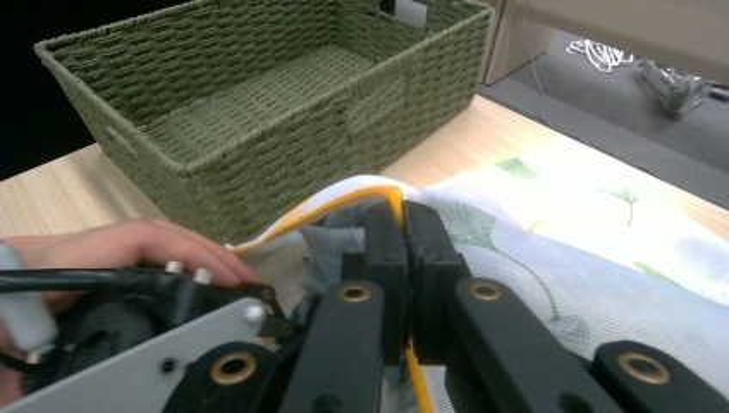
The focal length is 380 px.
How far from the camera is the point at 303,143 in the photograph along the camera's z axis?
28.8 centimetres

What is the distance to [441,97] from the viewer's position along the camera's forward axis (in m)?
0.420

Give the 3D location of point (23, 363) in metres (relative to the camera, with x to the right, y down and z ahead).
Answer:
(-0.117, 0.054, 0.128)

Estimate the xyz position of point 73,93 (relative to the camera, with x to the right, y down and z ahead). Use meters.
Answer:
(-0.267, -0.103, 0.340)

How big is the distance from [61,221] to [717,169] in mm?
1960

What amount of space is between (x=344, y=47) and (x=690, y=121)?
1790mm

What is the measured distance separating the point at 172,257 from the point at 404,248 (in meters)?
0.139

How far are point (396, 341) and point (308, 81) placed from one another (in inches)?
19.18

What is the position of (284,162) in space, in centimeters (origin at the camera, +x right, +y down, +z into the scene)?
(-6.0, -3.3, 28.3)

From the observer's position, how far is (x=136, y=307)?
5.85 inches

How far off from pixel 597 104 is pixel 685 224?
1.611 meters

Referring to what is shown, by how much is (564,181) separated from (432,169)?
0.140m

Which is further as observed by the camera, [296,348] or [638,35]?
[638,35]

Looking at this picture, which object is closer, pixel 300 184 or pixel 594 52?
pixel 300 184

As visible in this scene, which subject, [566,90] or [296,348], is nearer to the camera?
[296,348]

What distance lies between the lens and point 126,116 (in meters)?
0.417

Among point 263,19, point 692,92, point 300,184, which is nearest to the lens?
point 300,184

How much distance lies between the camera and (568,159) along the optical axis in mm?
421

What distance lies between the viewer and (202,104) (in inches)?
18.60

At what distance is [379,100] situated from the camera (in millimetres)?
419

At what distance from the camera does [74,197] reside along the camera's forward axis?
37.1cm

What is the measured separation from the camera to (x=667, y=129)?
1580mm

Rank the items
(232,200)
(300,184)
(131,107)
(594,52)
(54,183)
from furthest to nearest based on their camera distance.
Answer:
(594,52) > (131,107) > (54,183) > (300,184) > (232,200)
